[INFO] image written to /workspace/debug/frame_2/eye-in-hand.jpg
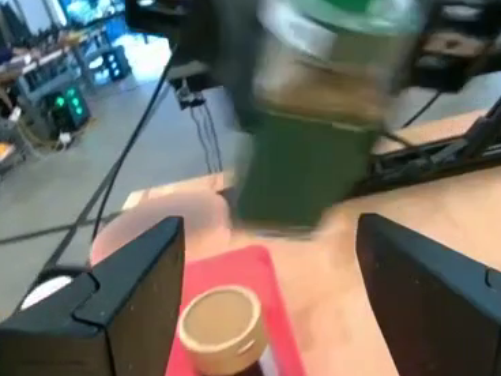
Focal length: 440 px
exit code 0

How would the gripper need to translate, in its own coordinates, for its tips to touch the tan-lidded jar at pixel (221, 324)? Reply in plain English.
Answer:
Looks like 0.014 meters to the left, 0.154 meters down and 0.140 meters forward.
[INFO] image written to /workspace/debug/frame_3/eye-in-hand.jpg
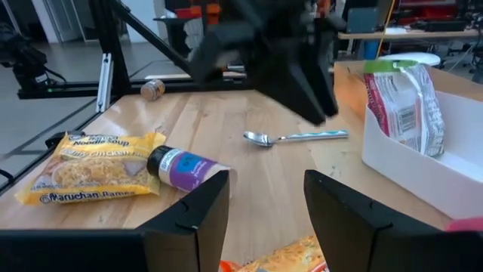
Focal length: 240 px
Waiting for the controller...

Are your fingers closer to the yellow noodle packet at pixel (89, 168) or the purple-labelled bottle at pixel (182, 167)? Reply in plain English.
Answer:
The purple-labelled bottle is nearest.
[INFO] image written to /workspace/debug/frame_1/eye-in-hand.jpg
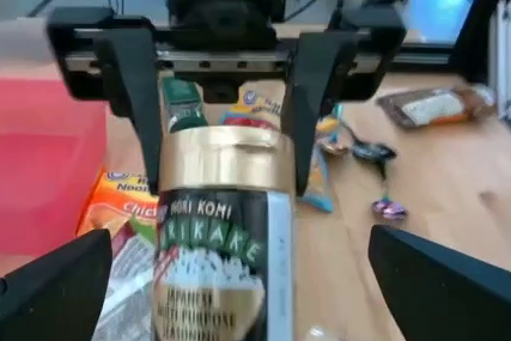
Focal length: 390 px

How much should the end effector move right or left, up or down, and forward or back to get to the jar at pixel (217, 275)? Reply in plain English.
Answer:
It needs 0.005 meters to the left, 0.026 meters down and 0.019 meters forward.
